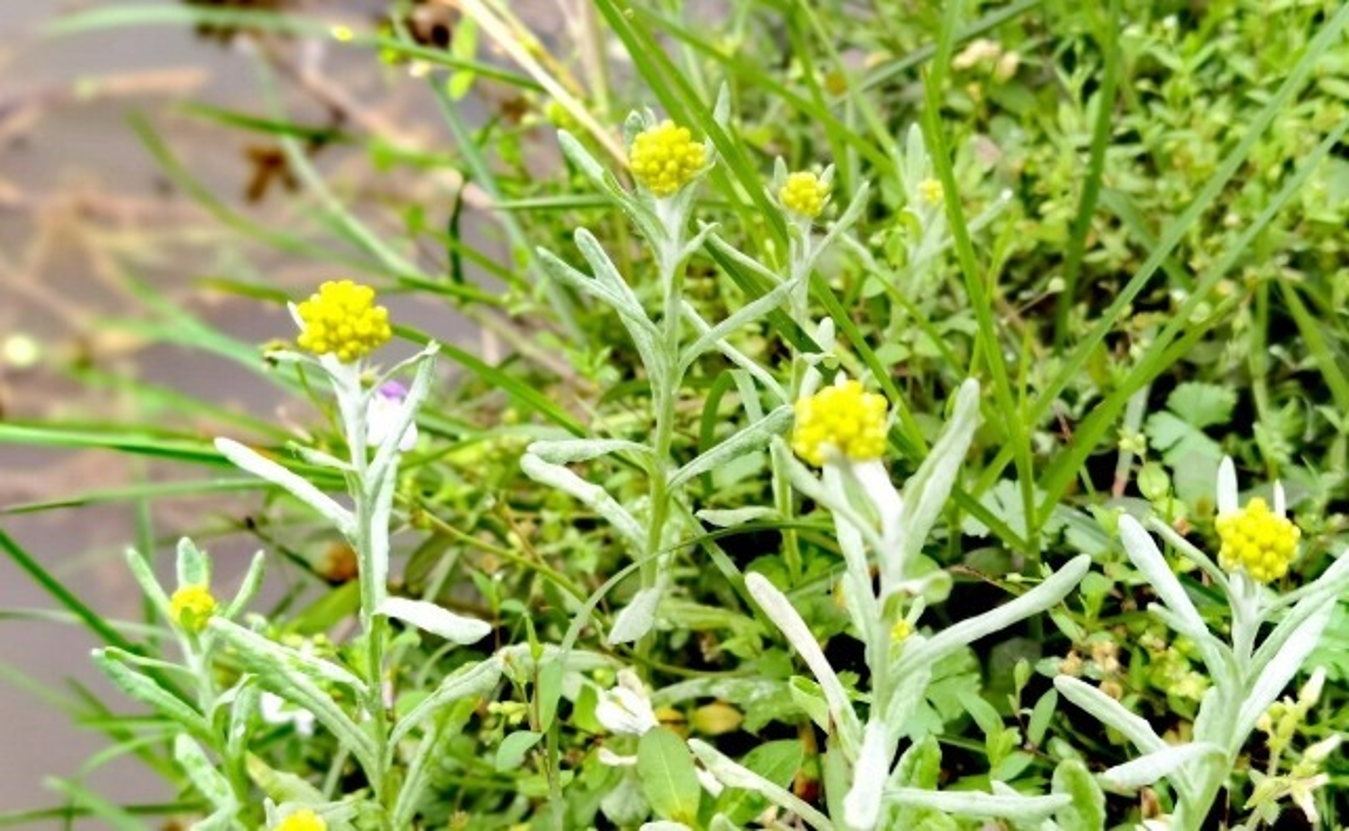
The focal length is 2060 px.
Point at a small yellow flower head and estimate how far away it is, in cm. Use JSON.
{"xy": [840, 424], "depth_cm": 30.5}
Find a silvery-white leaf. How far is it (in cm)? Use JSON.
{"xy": [932, 483], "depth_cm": 32.7}
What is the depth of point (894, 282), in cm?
49.4
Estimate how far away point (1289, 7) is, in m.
0.530
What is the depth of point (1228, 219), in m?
0.492
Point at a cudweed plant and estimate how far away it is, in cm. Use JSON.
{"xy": [674, 343], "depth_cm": 40.1}
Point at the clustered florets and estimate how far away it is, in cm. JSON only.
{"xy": [343, 322], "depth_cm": 35.8}
